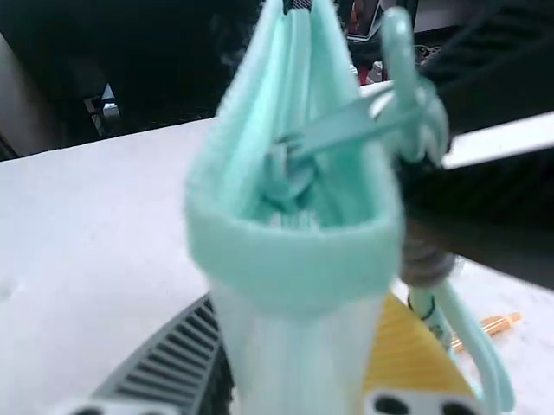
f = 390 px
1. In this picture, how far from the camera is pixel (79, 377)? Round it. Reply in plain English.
In camera coordinates, pixel (79, 377) has a depth of 26 centimeters.
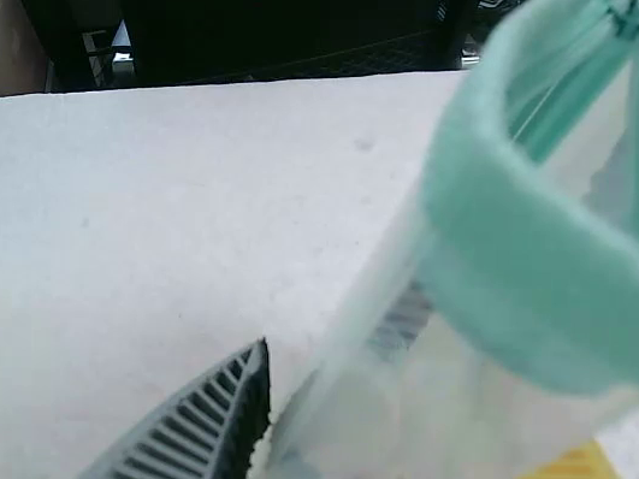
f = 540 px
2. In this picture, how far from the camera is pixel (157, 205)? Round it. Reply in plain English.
In camera coordinates, pixel (157, 205) has a depth of 35 centimeters.
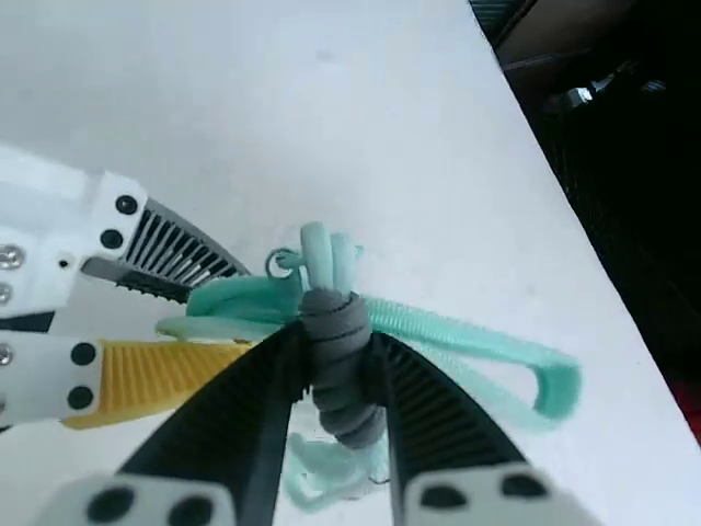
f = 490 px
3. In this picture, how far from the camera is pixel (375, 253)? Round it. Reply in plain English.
In camera coordinates, pixel (375, 253) has a depth of 38 centimeters.
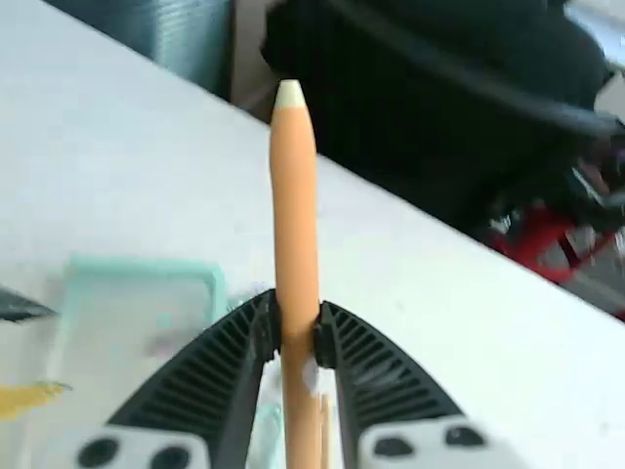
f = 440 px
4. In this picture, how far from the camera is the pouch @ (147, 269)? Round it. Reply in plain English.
In camera coordinates, the pouch @ (147, 269) has a depth of 40 centimeters.
